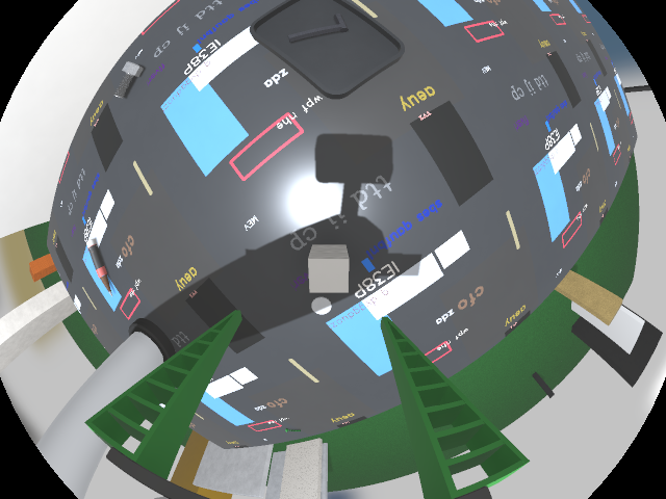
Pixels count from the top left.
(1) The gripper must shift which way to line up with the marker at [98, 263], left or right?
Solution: left
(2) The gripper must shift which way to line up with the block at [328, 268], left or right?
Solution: right
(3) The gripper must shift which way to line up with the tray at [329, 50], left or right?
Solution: right
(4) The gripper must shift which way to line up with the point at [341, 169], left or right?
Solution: right
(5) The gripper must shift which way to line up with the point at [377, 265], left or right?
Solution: right
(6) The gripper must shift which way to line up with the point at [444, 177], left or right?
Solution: right
